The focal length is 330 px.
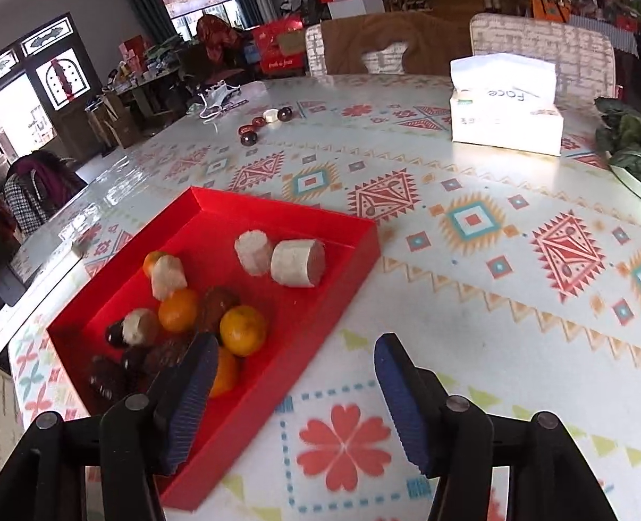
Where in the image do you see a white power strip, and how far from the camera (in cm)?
(24, 305), 31.0 cm

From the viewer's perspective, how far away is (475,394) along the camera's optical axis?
0.16 metres

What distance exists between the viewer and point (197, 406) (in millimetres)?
84

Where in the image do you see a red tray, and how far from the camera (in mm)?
[343, 269], 210 mm

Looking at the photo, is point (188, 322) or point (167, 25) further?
point (167, 25)

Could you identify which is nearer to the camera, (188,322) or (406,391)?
(406,391)

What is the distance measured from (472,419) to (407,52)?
89.8 cm

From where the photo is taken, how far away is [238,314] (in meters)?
0.20

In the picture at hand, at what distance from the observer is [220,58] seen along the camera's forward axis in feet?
9.71

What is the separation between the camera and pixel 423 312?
212 millimetres

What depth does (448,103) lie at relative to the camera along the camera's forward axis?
44.7 centimetres

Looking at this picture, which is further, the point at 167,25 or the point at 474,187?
the point at 167,25

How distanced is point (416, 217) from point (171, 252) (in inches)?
9.85

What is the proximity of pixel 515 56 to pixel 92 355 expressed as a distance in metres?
0.55

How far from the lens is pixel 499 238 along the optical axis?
0.787 feet

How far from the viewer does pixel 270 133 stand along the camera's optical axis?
0.50 metres

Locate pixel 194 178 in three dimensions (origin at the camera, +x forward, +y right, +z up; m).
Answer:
(0.450, -0.187, 0.122)

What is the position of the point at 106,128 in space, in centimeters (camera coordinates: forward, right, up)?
(344.8, -285.5, 178.7)

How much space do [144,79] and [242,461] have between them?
14.196 ft

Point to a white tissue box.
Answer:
(505, 112)
